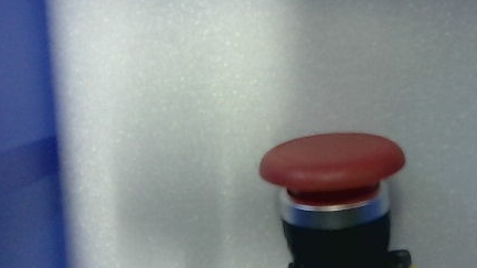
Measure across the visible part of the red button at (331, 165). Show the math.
Physical size ≈ 3.6 cm
Edges: (261, 165), (402, 165)
Apparent size = 402 − 261 = 141 px
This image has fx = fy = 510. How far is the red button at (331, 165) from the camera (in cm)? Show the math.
Depth = focal length × physical size ÷ apparent size = 510 × 3.6 ÷ 141 = 13.0 cm
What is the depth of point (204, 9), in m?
0.153
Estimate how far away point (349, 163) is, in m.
0.124
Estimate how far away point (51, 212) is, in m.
0.154
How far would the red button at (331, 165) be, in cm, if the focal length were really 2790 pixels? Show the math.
Depth = focal length × physical size ÷ apparent size = 2790 × 3.6 ÷ 141 = 71.2 cm
